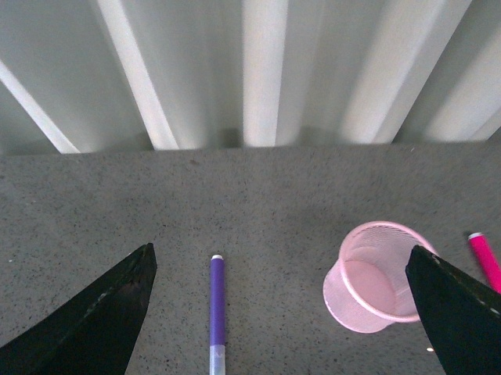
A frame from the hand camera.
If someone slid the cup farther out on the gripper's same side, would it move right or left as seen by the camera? right
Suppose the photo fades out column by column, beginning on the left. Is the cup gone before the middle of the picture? no
